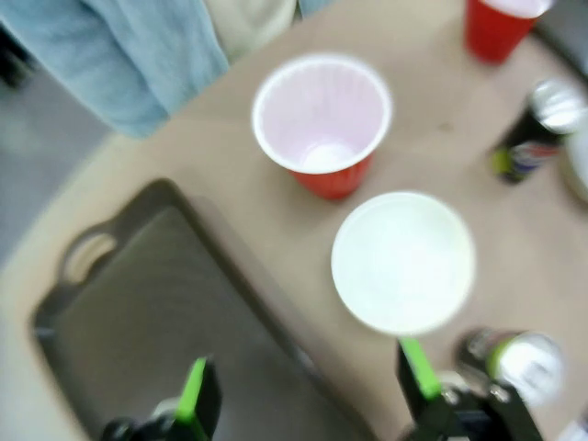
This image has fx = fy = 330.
camera to the plain dark can seen at (519, 363) distance pls
Report lengths in inches. Round it. Format: JSON
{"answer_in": 6}
Give me the depth of the spot at (236, 351). Report lengths in inches. Round it. Format: JSON
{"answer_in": 12}
how far away is the spot at (152, 347) from the camera in this shot
Report lengths in inches. Round it. Format: JSON
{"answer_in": 12}
Tell me the distance between the spot at (66, 336) and the plain dark can seen at (519, 363). Report lengths in inches. Round it. Format: JSON
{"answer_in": 17}
